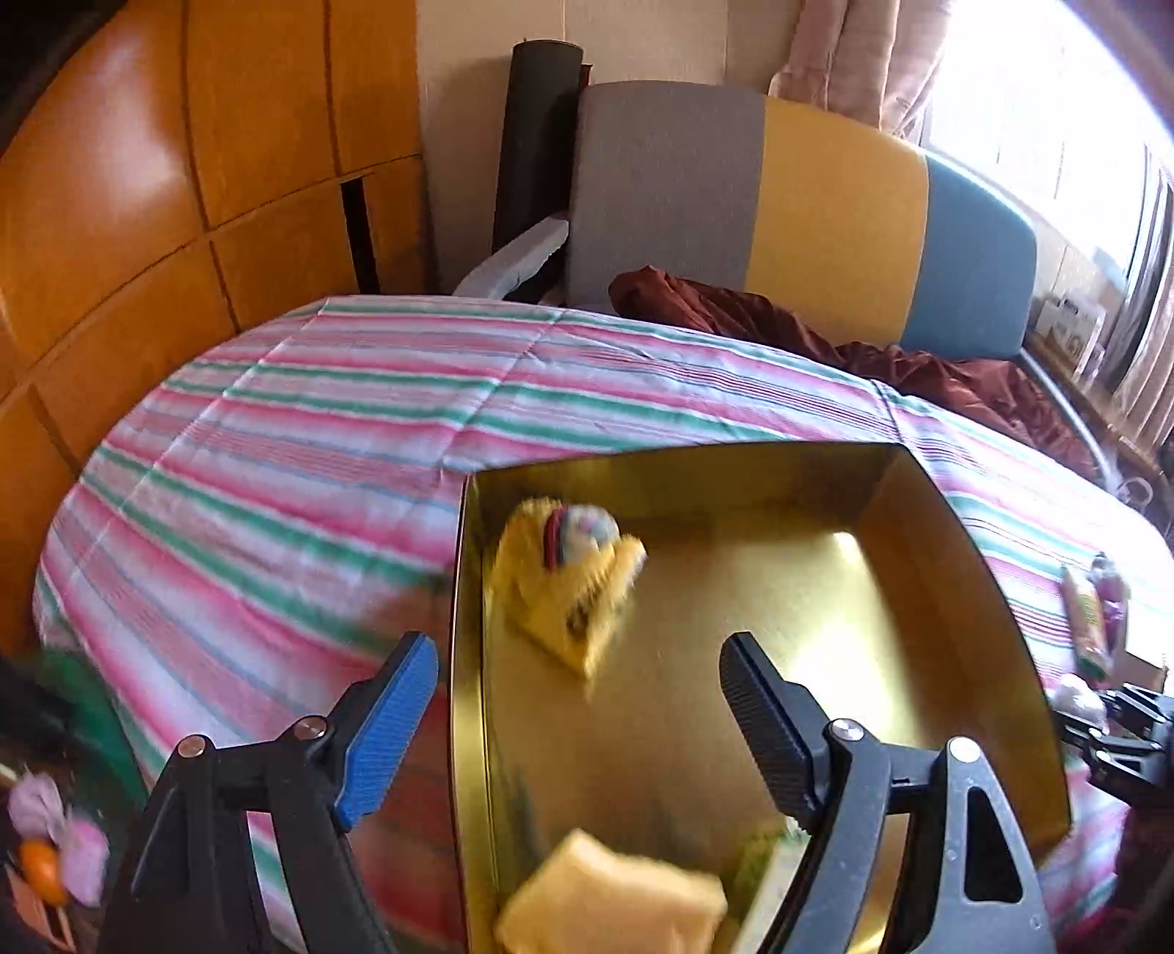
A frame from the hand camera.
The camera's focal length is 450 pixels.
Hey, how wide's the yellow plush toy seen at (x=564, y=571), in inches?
2.4 in.
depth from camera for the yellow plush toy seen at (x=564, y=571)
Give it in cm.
19.0 cm.
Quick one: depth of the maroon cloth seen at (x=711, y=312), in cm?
48.5 cm.
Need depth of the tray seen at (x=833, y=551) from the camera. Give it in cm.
24.6 cm.
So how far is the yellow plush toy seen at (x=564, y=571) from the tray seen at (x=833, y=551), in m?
0.173 m.
